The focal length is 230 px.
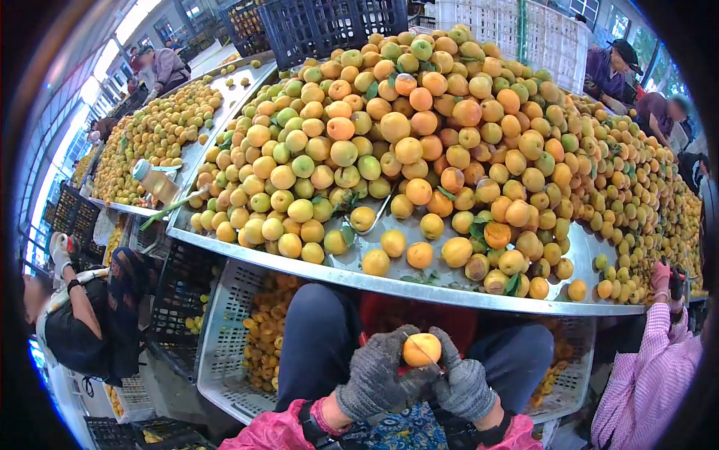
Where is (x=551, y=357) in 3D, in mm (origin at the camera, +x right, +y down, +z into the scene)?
(320, 206, 268)

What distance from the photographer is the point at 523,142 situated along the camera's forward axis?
13.32 inches

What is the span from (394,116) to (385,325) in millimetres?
673

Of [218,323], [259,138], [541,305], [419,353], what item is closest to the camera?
[419,353]

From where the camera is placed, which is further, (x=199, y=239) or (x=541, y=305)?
(x=199, y=239)

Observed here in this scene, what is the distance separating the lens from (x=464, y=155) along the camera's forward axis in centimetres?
39.3

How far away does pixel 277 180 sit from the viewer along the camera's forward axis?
1.381ft

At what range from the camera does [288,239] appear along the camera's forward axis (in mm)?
408

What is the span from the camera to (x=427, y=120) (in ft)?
1.260

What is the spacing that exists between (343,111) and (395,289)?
341mm

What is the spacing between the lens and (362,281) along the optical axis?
37.2cm

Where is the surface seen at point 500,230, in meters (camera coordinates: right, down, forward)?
(0.237, -0.016, 0.364)

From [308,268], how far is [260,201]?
18.2 cm

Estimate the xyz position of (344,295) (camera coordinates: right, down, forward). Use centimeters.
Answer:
(-4.3, 10.2, 40.7)

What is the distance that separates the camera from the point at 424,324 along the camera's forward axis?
742 mm

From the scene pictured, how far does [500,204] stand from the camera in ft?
1.207

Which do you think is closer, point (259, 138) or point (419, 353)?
point (419, 353)

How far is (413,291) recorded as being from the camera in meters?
0.358

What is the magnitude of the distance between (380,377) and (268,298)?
0.653 metres

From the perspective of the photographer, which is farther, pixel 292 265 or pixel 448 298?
pixel 292 265

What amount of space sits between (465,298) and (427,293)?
0.067 metres

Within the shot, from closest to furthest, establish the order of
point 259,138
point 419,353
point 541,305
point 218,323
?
point 419,353 → point 541,305 → point 259,138 → point 218,323

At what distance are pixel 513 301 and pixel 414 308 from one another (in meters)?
0.502
